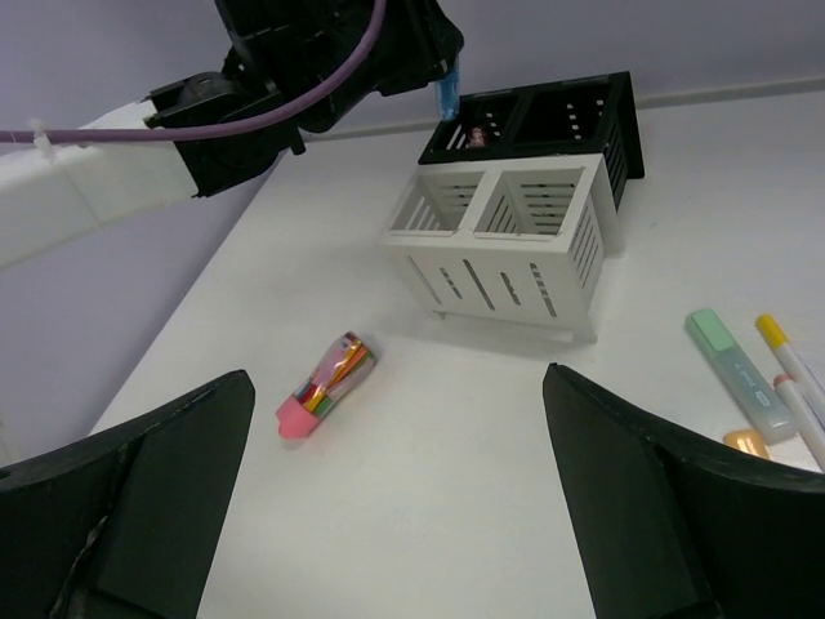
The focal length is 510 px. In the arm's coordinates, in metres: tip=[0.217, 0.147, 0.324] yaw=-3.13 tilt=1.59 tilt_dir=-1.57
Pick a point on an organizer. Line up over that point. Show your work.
Organizer: at (508, 239)
Where the gripper would land: (600, 594)
Gap right in the picture ~ 0.010 m (measured parallel to the ground, though from here the point appears left of the landing spot)
Gap up in the picture ~ 0.225 m
Picture right, in the arm's axes = (cos(yaw), sin(yaw)) = (cos(-3.13), sin(-3.13)) = (-1.000, -0.012)
Picture up, in the arm's axes = (-sin(yaw), cos(yaw)) = (0.012, -1.000)
Move = gap right * picture right + gap up * picture up = 0.010 * (-1.000, -0.012) + 0.225 * (0.012, -1.000) = (-0.007, -0.225) m
New position = tip + move = (0.217, 0.147) + (-0.007, -0.225) = (0.210, -0.078) m
Length of the move = sqrt((-0.007)**2 + (-0.225)**2) = 0.225 m
Lined up before the move (within 0.02 m)? 0.225 >= 0.02, so no
